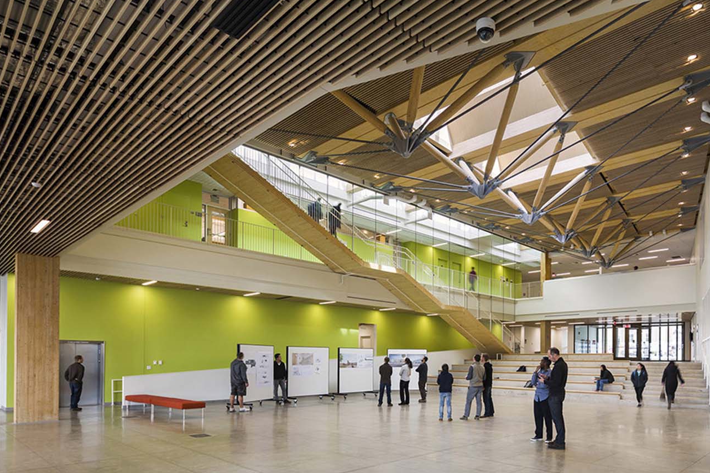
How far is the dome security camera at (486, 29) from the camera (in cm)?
560.5
